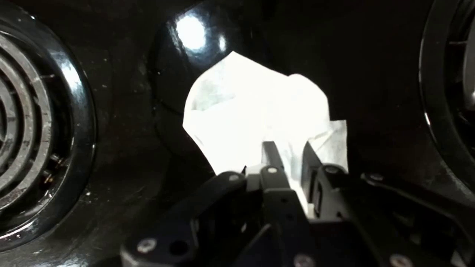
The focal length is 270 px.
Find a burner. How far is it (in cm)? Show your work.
Pixel: (46, 112)
Edges: (47, 29), (47, 230)
Apparent size = 230 - 29 = 201 px
Real size ~ 14.5 cm
Depth = focal length * real size / apparent size = 270 * 14.5 / 201 = 19.5 cm
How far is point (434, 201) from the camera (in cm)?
10.3
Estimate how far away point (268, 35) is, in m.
0.193
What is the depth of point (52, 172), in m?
0.195
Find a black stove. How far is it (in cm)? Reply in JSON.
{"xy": [102, 161], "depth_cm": 20.0}
